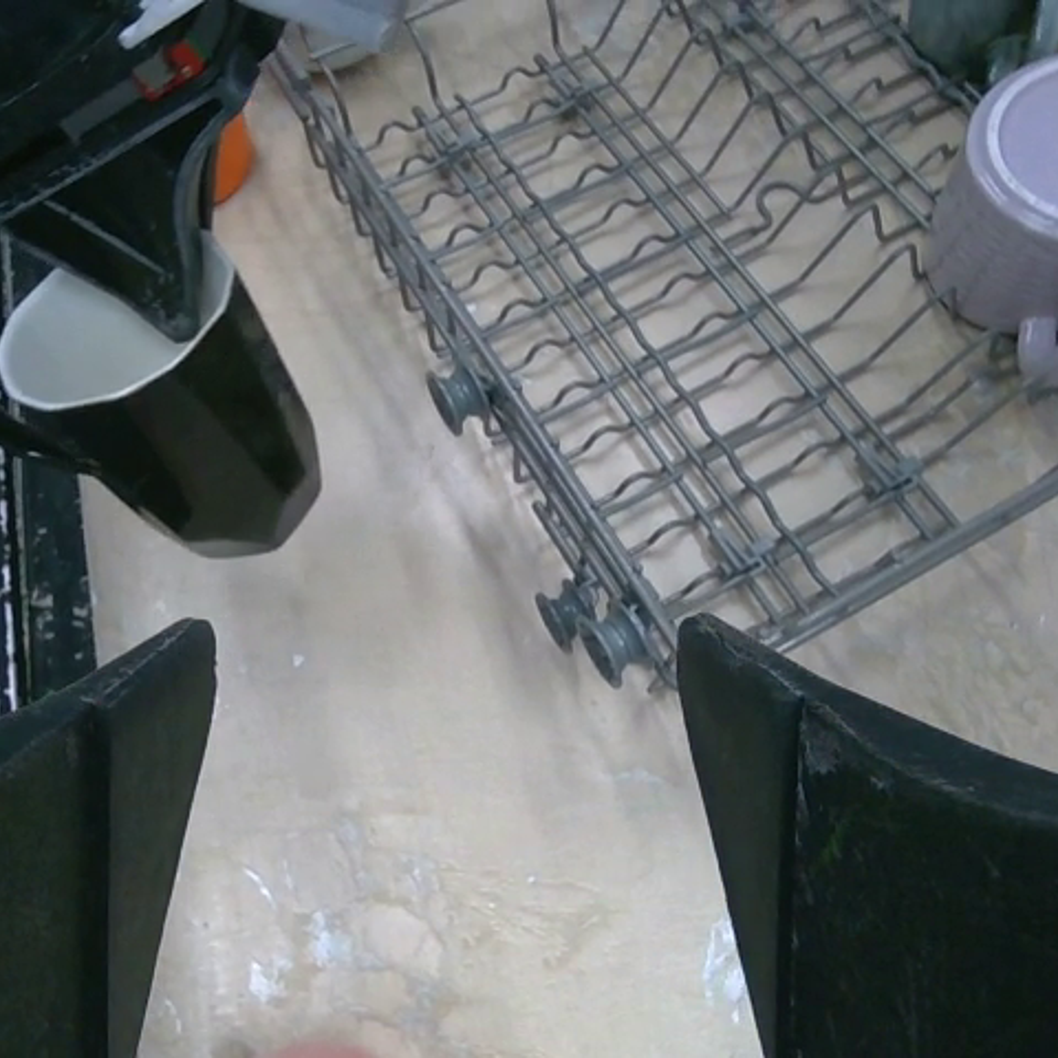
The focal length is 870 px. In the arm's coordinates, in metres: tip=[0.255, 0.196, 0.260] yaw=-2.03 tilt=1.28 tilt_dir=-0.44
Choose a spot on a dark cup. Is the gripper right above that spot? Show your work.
Dark cup: at (208, 450)
Spot straight below the gripper: (500, 790)
Error right in the image ~ -0.090 m
Error up in the image ~ 0.097 m
Image right, in the arm's axes = (cos(yaw), sin(yaw)) = (cos(-2.03), sin(-2.03)) = (-0.443, -0.896)
Image up, in the arm's axes = (-sin(yaw), cos(yaw)) = (0.896, -0.443)
Move = error right * image right + error up * image up = -0.090 * (-0.443, -0.896) + 0.097 * (0.896, -0.443) = (0.127, 0.038) m
New position = tip + move = (0.255, 0.196) + (0.127, 0.038) = (0.382, 0.234) m
Length of the move = sqrt(0.127**2 + 0.038**2) = 0.133 m
Lined up (within 0.02 m)? 0.133 >= 0.02, so no
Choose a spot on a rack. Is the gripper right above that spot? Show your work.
Rack: at (644, 214)
Spot straight below the gripper: (500, 790)
Error right in the image ~ 0.090 m
Error up in the image ~ 0.310 m
Image right, in the arm's axes = (cos(yaw), sin(yaw)) = (cos(-2.03), sin(-2.03)) = (-0.443, -0.896)
Image up, in the arm's axes = (-sin(yaw), cos(yaw)) = (0.896, -0.443)
Move = error right * image right + error up * image up = 0.090 * (-0.443, -0.896) + 0.310 * (0.896, -0.443) = (0.238, -0.218) m
New position = tip + move = (0.255, 0.196) + (0.238, -0.218) = (0.493, -0.022) m
Length of the move = sqrt(0.238**2 + (-0.218)**2) = 0.323 m
Lined up (within 0.02 m)? 0.323 >= 0.02, so no
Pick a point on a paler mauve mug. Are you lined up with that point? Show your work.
Paler mauve mug: at (1037, 225)
Spot straight below the gripper: (500, 790)
Error right in the image ~ 0.237 m
Error up in the image ~ 0.218 m
Image right, in the arm's axes = (cos(yaw), sin(yaw)) = (cos(-2.03), sin(-2.03)) = (-0.443, -0.896)
Image up, in the arm's axes = (-sin(yaw), cos(yaw)) = (0.896, -0.443)
Move = error right * image right + error up * image up = 0.237 * (-0.443, -0.896) + 0.218 * (0.896, -0.443) = (0.090, -0.309) m
New position = tip + move = (0.255, 0.196) + (0.090, -0.309) = (0.345, -0.113) m
Length of the move = sqrt(0.090**2 + (-0.309)**2) = 0.322 m
Lined up (within 0.02 m)? 0.322 >= 0.02, so no
